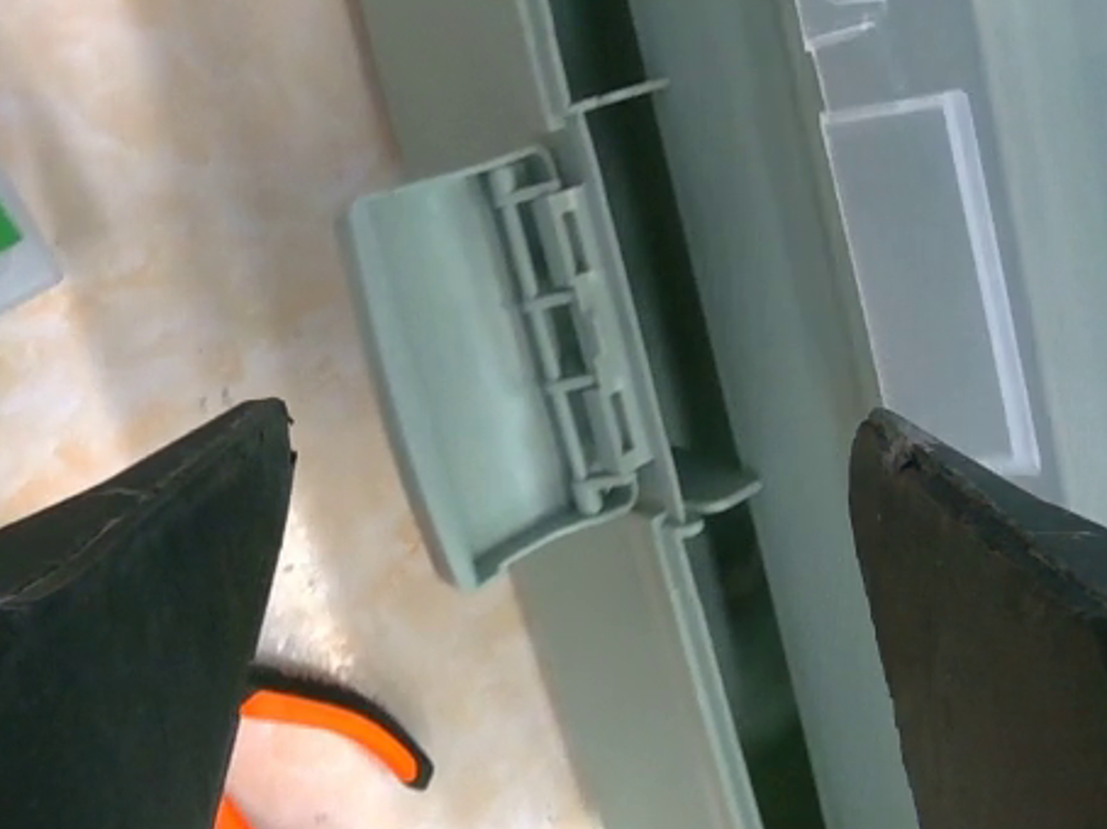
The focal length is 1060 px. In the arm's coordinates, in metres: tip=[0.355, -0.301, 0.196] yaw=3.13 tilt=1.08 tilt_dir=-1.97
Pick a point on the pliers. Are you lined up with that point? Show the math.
Pliers: at (296, 700)
Spot straight below the gripper: (195, 414)
Offset right in the image: about 0.027 m
Offset up in the image: about -0.080 m
Image right, in the arm's axes = (cos(yaw), sin(yaw)) = (cos(3.13), sin(3.13)) = (-1.000, 0.012)
Image up, in the arm's axes = (-sin(yaw), cos(yaw)) = (-0.012, -1.000)
Move = offset right * image right + offset up * image up = 0.027 * (-1.000, 0.012) + (-0.080) * (-0.012, -1.000) = (-0.026, 0.080) m
New position = tip + move = (0.355, -0.301) + (-0.026, 0.080) = (0.329, -0.221) m
Length of the move = sqrt((-0.026)^2 + 0.080^2) = 0.084 m
Lined up (within 0.02 m)? 0.084 >= 0.02, so no
